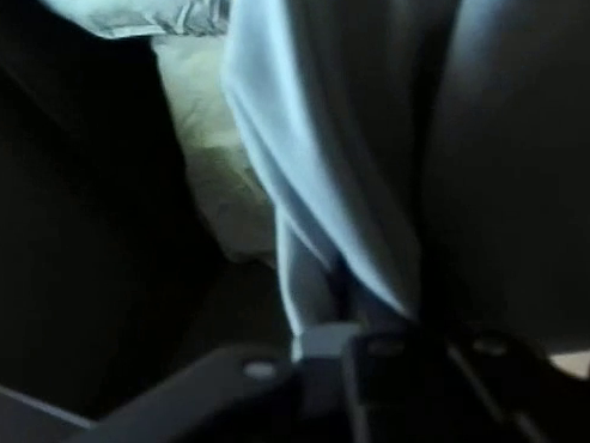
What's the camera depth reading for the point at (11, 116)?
1.26 meters

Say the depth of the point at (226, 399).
0.11 meters

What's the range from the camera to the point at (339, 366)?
0.13 meters

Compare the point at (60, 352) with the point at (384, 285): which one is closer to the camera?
the point at (384, 285)

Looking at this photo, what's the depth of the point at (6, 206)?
1.26 meters

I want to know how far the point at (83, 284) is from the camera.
1.36 meters

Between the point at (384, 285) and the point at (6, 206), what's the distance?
1.19 meters

